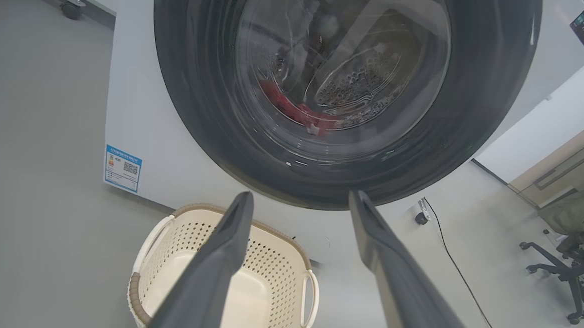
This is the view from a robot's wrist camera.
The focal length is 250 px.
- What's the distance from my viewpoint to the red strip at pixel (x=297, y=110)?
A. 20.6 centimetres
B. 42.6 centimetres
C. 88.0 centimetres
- B. 42.6 centimetres
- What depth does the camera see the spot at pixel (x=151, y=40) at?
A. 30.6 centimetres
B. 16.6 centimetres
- A. 30.6 centimetres
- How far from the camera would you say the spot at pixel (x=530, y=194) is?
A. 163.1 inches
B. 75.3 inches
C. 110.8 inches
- C. 110.8 inches
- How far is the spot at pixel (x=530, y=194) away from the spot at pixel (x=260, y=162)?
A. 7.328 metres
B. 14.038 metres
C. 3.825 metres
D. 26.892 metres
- C. 3.825 metres
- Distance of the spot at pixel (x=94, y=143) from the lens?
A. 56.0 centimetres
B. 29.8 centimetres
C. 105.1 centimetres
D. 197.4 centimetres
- A. 56.0 centimetres
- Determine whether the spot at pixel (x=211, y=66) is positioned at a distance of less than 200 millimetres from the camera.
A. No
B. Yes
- A. No
